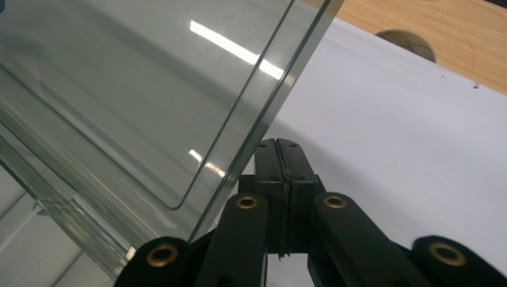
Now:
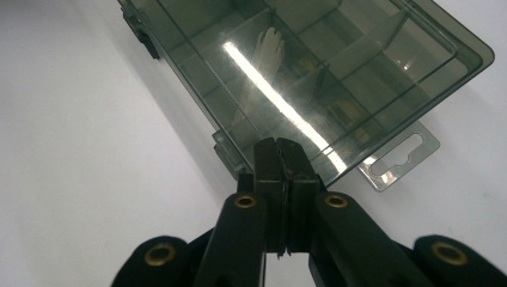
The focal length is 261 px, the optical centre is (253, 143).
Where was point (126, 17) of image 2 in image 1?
out of view
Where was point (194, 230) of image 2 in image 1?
out of view
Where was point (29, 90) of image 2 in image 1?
out of view
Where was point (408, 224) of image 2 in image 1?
out of view
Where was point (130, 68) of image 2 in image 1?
out of view
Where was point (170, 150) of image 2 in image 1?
out of view
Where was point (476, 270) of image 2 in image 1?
on the gripper
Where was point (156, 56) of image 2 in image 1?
out of view
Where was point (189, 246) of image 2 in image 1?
on the gripper
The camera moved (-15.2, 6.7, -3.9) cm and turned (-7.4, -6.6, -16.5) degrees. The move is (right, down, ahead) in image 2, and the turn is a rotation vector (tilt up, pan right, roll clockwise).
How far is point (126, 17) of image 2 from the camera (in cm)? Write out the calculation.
In image 1: out of view, so can't triangulate
Estimated depth: about 17.3 cm
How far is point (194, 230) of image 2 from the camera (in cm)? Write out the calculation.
In image 1: out of view, so can't triangulate
Estimated depth: about 16.0 cm
